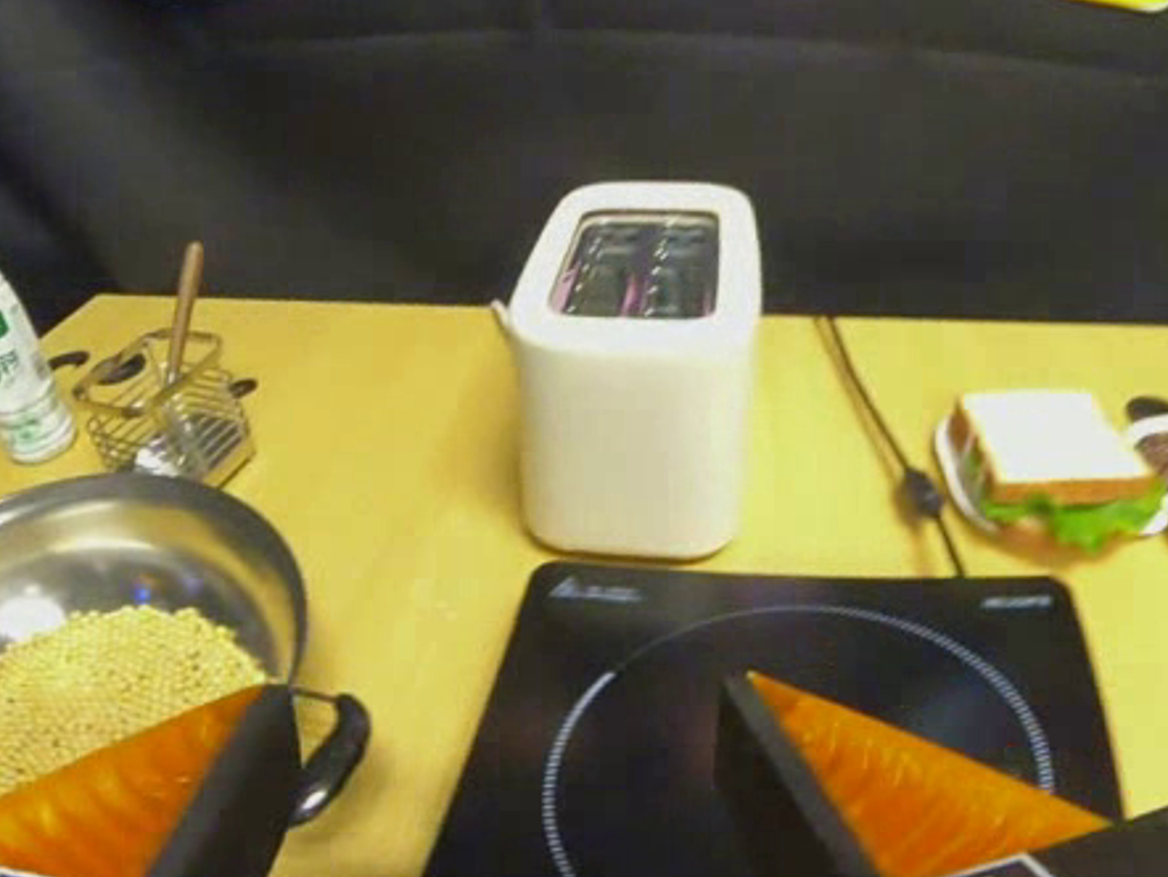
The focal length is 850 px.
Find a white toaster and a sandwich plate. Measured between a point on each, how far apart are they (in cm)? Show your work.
White toaster: pixel (635, 299), depth: about 45.1 cm
Sandwich plate: pixel (963, 505), depth: about 46.0 cm
Difference in the image plane: about 25.7 cm
Depth difference = 46.0 - 45.1 = 0.9 cm
Distance = sqrt(difference in the image plane^2 + depth difference^2) = sqrt(25.7^2 + 0.9^2) = 25.7 cm
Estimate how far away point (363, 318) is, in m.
0.83
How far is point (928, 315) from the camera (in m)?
0.82
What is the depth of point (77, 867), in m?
0.07
